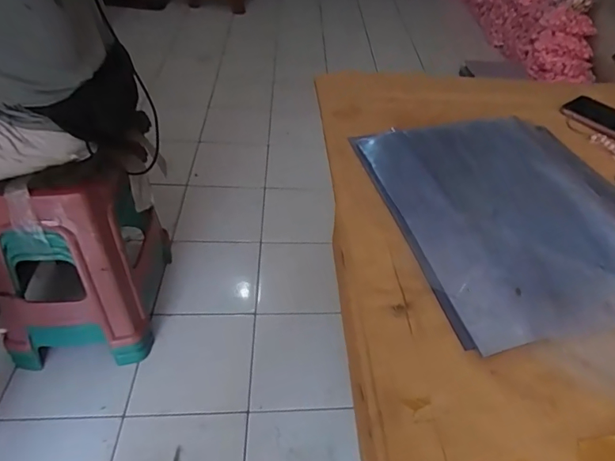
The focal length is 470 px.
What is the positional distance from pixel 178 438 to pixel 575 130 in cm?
109.7

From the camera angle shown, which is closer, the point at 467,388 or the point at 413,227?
the point at 467,388

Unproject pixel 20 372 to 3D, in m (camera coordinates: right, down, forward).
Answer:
(-0.711, 0.350, 1.292)

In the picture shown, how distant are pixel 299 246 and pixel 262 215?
178 millimetres

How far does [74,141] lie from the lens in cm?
98.7

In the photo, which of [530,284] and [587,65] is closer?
[530,284]

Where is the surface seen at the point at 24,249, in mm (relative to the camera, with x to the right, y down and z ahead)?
(-579, 36, 1044)

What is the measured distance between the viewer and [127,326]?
1237 millimetres

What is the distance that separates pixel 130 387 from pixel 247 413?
30.8 cm

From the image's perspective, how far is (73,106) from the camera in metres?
0.92

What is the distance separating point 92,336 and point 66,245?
281 millimetres

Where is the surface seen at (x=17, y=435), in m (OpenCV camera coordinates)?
(-0.662, 0.468, 1.199)

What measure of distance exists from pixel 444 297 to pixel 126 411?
3.513ft

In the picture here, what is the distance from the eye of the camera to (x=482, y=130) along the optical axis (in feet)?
1.96

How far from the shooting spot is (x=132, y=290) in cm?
120.3

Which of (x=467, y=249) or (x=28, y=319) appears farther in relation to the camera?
(x=28, y=319)

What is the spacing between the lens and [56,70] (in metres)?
0.88

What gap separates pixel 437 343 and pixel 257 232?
4.344 feet

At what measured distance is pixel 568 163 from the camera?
564 millimetres

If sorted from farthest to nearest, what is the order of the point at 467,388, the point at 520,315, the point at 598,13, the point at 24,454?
the point at 598,13
the point at 24,454
the point at 520,315
the point at 467,388

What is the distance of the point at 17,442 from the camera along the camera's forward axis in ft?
3.89

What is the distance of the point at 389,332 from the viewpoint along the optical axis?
0.39 metres

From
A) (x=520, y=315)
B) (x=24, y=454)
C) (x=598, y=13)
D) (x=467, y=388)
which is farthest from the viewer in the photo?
(x=598, y=13)
